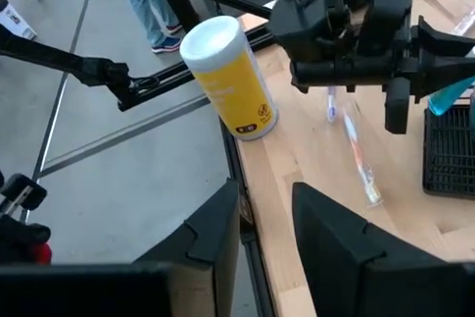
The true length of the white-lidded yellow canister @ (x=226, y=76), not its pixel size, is 0.232 m.
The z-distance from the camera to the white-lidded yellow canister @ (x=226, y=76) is 0.500 m.
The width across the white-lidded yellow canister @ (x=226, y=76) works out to 0.100 m.
